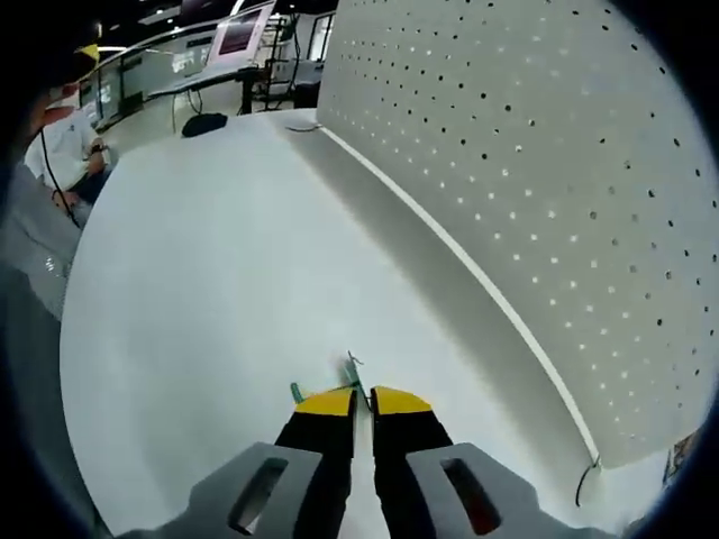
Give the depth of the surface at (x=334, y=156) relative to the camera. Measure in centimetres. Approx. 31.1 cm.
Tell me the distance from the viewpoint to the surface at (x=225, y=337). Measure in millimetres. Approx. 135 mm.
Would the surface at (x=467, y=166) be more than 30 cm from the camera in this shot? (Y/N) N.
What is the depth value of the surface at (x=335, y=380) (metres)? Approx. 0.137 m.
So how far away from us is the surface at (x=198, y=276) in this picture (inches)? Approx. 6.1 in.
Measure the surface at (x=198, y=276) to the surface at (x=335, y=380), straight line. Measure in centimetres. Approx. 13.1 cm.
